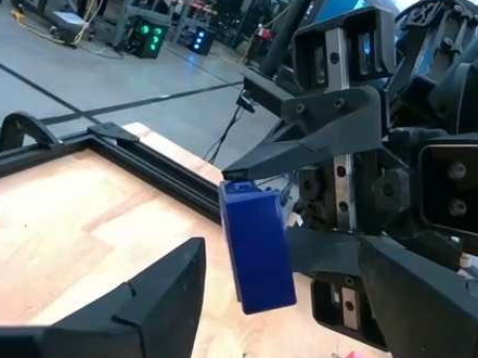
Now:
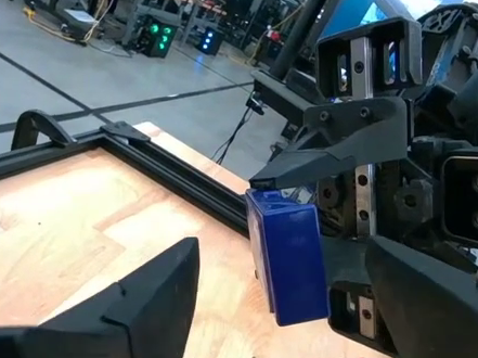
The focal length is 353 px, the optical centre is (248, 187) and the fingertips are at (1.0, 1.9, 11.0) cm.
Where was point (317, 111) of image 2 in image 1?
[293, 103]
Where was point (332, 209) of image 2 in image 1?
[314, 202]
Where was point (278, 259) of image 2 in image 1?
[242, 247]
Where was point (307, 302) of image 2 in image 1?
[272, 289]
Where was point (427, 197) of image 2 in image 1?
[404, 187]
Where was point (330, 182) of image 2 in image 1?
[310, 174]
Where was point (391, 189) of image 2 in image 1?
[369, 179]
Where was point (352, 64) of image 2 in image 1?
[328, 55]
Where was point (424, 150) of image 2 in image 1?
[401, 139]
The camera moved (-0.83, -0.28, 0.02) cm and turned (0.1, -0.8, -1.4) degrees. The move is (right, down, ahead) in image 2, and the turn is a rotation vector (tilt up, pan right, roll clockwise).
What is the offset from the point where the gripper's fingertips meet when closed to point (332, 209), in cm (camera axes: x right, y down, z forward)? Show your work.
Match in image 1: (314, 202)
Lens distortion: small
Without the rotation = (314, 202) rotated by (-0.1, 0.8, 1.4) degrees = (319, 204)
Shift in x = 319 - 332 = -13 px
Pixels from centre = 319 - 248 = 71 px
Depth = (focal length · move right - pixels from centre · move ahead) / shift = (353 · (-0.83) - 71 · 0.02) / (-13) = (-292.99 - 1.42) / (-13) = -294.41 / (-13) = 22.6 cm
Right of the camera = (x - centre x) · depth / focal length = (332 - 248) · 22.6 / 353 = 5.4 cm
Down from the camera = (y - centre y) · depth / focal length = (209 - 187) · 22.6 / 353 = 1.4 cm
From the fingertips = (right, down, depth) - fingertips = (5.4, 1.4, 22.6) - (1.0, 1.9, 11.0) = (4.4, -0.5, 11.6) cm
Would closing now pinch that exact spot? no
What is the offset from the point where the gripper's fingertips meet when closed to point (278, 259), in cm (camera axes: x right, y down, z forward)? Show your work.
Match in image 1: (242, 247)
Lens distortion: small
Without the rotation = (242, 247) rotated by (-0.1, 0.8, 1.4) degrees = (245, 248)
Shift in x = 245 - 278 = -33 px
Pixels from centre = 245 - 248 = -3 px
Depth = (focal length · move right - pixels from centre · move ahead) / shift = (353 · (-0.83) - (-3) · 0.02) / (-33) = (-292.99 - (-0.06)) / (-33) = -292.93 / (-33) = 8.9 cm
Right of the camera = (x - centre x) · depth / focal length = (278 - 248) · 8.9 / 353 = 0.8 cm
Down from the camera = (y - centre y) · depth / focal length = (259 - 187) · 8.9 / 353 = 1.8 cm
From the fingertips = (right, down, depth) - fingertips = (0.8, 1.8, 8.9) - (1.0, 1.9, 11.0) = (-0.2, -0.1, -2.1) cm
Would closing now pinch that exact spot? yes
